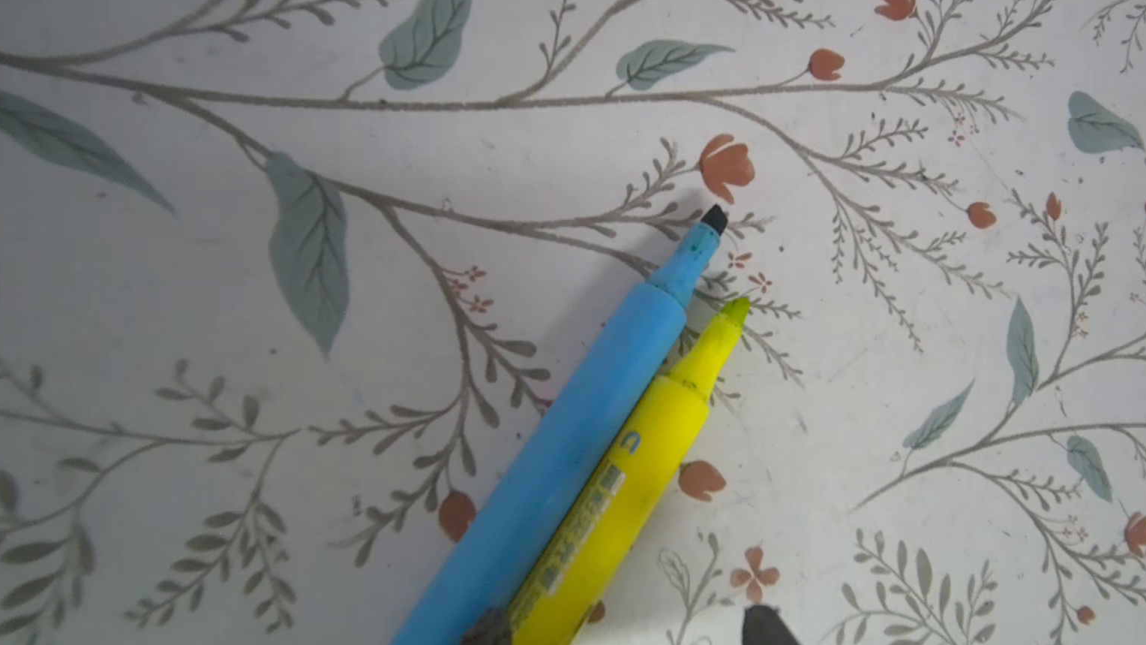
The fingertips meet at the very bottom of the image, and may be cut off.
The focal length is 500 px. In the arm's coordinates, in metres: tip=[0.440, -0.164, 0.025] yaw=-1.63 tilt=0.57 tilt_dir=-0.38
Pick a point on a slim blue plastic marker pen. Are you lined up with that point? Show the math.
Slim blue plastic marker pen: pixel (483, 572)
Going straight down, the gripper lands at: (608, 588)
Error right in the picture: about -0.028 m
Error up in the picture: about 0.009 m
Picture right, in the arm's axes = (cos(yaw), sin(yaw)) = (cos(-1.63), sin(-1.63)) = (-0.059, -0.998)
Picture up, in the arm's axes = (-sin(yaw), cos(yaw)) = (0.998, -0.059)
Move = error right * picture right + error up * picture up = -0.028 * (-0.059, -0.998) + 0.009 * (0.998, -0.059) = (0.011, 0.027) m
Goal = tip + move = (0.440, -0.164) + (0.011, 0.027) = (0.451, -0.137) m
Length of the move = sqrt(0.011^2 + 0.027^2) = 0.029 m
Lined up (within 0.02 m)? 0.029 >= 0.02, so no
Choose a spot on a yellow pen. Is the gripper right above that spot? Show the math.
Yellow pen: pixel (553, 604)
Going straight down, the gripper lands at: (608, 588)
Error right in the picture: about -0.014 m
Error up in the picture: about 0.003 m
Picture right, in the arm's axes = (cos(yaw), sin(yaw)) = (cos(-1.63), sin(-1.63)) = (-0.059, -0.998)
Picture up, in the arm's axes = (-sin(yaw), cos(yaw)) = (0.998, -0.059)
Move = error right * picture right + error up * picture up = -0.014 * (-0.059, -0.998) + 0.003 * (0.998, -0.059) = (0.004, 0.014) m
Goal = tip + move = (0.440, -0.164) + (0.004, 0.014) = (0.444, -0.150) m
Length of the move = sqrt(0.004^2 + 0.014^2) = 0.015 m
Lined up (within 0.02 m)? 0.015 < 0.02, so yes
